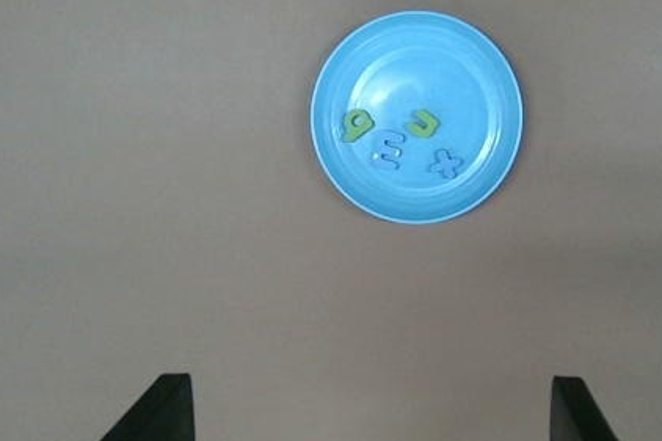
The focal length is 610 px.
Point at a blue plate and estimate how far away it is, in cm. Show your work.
Pixel: (416, 107)
Edge pixels: (416, 11), (416, 223)
Size in pixels = 223 - 11 = 212 px
Physical size ≈ 19.9 cm
Depth = focal length × physical size / size in pixels = 610 × 19.9 / 212 = 57.3 cm
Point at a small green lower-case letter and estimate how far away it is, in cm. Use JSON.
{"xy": [358, 120], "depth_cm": 58.9}
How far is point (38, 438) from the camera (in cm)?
65.3
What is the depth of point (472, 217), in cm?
60.7
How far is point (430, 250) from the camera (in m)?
0.613
